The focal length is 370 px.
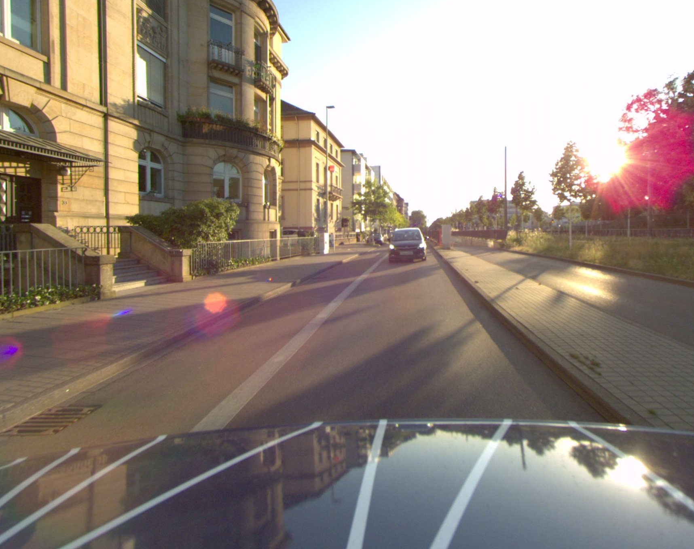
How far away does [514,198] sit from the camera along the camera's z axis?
96.3 ft

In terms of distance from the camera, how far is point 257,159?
60.2ft

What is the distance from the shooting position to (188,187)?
16.6m

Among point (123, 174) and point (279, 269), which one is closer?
point (123, 174)

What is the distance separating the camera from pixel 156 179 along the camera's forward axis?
17.4 m

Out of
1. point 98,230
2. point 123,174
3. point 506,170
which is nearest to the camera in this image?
point 98,230

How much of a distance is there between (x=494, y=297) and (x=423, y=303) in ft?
5.17

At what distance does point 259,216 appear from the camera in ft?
61.6

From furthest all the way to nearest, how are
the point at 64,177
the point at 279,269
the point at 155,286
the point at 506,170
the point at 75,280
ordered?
the point at 506,170, the point at 279,269, the point at 64,177, the point at 155,286, the point at 75,280

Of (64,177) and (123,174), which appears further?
(123,174)

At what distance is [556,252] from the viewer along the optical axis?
1895 centimetres

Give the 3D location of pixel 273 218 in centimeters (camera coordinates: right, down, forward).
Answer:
(-382, -303, 1999)

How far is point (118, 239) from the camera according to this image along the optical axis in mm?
13391

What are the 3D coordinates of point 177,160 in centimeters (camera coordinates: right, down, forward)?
(-715, -495, 1619)

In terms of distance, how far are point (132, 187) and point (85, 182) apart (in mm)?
1844

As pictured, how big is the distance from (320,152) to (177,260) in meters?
28.7

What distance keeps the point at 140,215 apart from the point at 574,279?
601 inches

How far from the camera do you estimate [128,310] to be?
8075 millimetres

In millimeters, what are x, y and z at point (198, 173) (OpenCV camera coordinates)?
(-6421, -4524, 16609)

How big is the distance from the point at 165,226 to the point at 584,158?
2046 centimetres

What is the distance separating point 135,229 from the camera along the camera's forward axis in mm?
12351

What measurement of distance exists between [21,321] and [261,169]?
1324 cm

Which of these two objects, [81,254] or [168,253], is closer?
[81,254]
